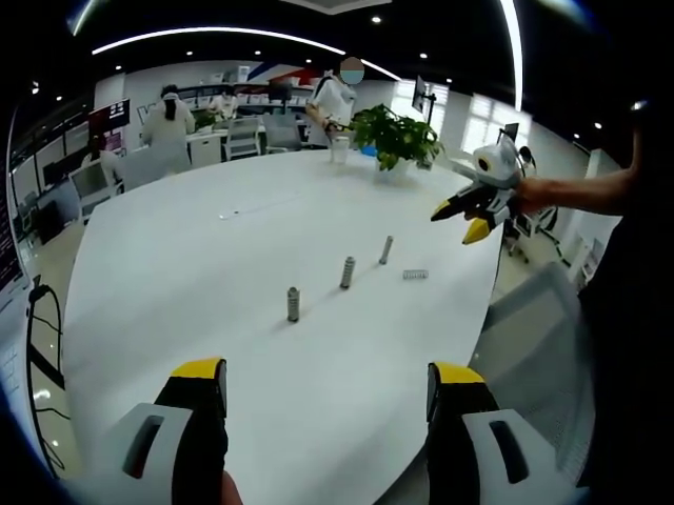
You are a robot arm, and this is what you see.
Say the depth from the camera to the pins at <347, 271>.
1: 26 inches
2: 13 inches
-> 2: 13 inches
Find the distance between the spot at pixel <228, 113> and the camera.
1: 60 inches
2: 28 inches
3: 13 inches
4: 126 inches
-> 4: 126 inches
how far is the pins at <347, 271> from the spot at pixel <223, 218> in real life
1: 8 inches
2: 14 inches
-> 2: 14 inches
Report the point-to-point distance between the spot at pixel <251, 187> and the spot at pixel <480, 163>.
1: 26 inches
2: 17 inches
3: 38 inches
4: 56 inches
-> 1: 26 inches
